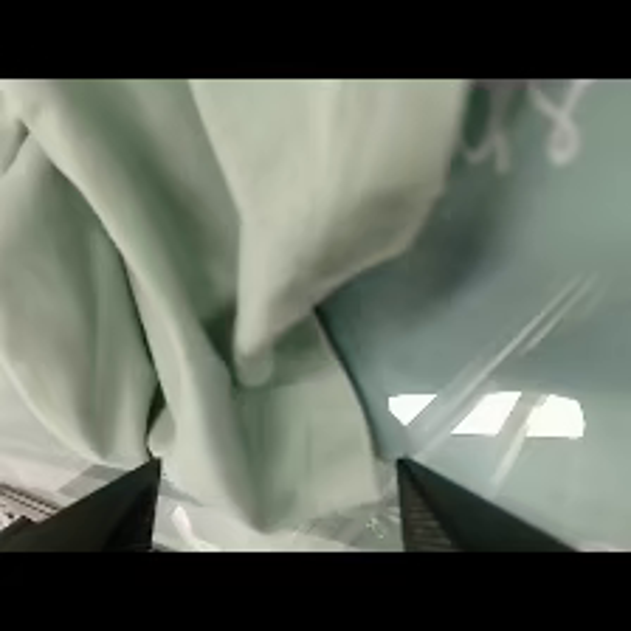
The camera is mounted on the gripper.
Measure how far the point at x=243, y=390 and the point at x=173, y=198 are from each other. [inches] 2.4 inches
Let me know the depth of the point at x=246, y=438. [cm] 20.2 centimeters
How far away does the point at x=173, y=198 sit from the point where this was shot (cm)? 18.5 centimeters
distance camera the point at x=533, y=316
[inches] 5.3 inches
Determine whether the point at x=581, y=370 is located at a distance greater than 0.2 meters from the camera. nope
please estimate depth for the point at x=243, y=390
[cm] 19.5 centimeters
